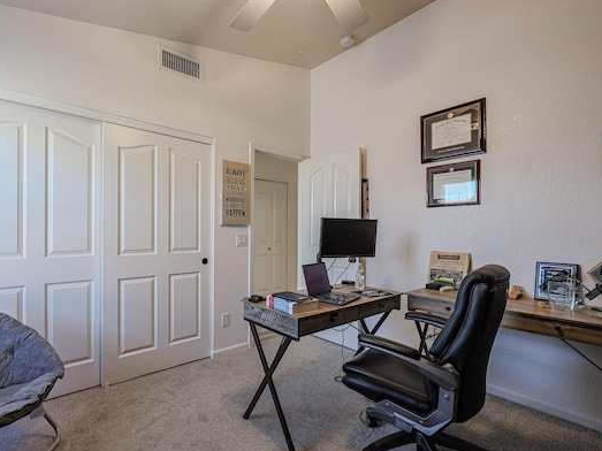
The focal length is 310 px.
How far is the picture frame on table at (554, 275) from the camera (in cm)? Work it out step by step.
Edges: (534, 279), (580, 279)
Real size ≈ 29.0 cm
Size in pixels = 580 - 534 = 46 px
Depth = focal length * real size / size in pixels = 310 * 29.0 / 46 = 195.4 cm
